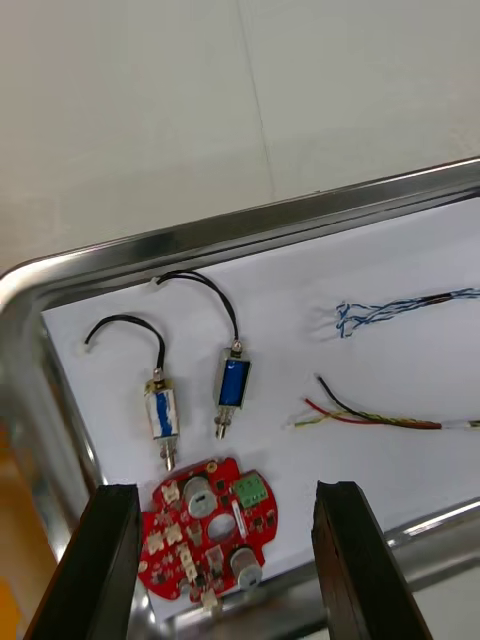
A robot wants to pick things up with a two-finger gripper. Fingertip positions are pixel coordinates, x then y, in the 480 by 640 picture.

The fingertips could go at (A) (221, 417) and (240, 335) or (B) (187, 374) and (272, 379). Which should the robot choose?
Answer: B

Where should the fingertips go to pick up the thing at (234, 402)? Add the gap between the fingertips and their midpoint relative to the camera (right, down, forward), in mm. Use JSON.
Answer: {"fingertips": [[197, 375], [262, 383]], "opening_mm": 38, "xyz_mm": [0, 39, 224]}

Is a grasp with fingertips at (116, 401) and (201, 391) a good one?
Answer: Yes

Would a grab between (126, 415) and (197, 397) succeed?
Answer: Yes

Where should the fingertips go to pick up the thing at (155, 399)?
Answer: [[125, 400], [193, 392]]

